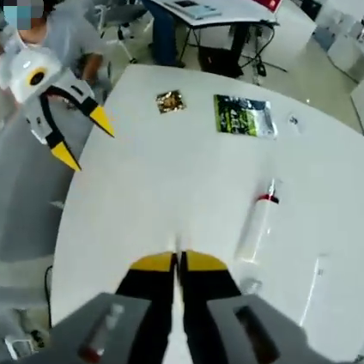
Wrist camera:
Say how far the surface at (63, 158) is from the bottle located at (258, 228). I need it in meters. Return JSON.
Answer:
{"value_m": 0.34}
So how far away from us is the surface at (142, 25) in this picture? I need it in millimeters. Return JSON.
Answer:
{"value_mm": 1684}
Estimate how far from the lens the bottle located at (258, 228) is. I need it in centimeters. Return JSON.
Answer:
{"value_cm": 31}
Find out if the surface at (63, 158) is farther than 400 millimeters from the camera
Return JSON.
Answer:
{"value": false}
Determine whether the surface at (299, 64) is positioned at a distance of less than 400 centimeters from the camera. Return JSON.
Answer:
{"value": true}
